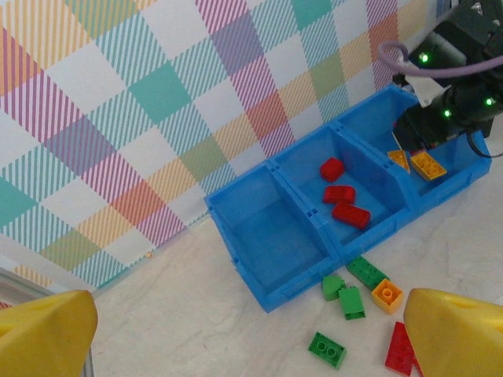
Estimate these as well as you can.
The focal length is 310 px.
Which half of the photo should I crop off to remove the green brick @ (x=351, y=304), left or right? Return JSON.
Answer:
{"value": "right"}
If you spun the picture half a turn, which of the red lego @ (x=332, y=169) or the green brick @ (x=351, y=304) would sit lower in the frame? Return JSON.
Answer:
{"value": "the red lego"}
